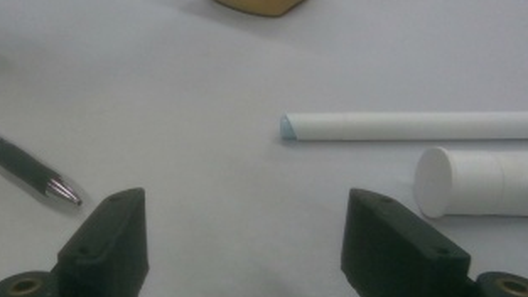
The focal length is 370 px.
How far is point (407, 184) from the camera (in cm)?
15.7
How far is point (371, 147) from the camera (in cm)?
17.2
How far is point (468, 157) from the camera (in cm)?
13.3
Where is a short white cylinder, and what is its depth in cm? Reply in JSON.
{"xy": [471, 183], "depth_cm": 13.0}
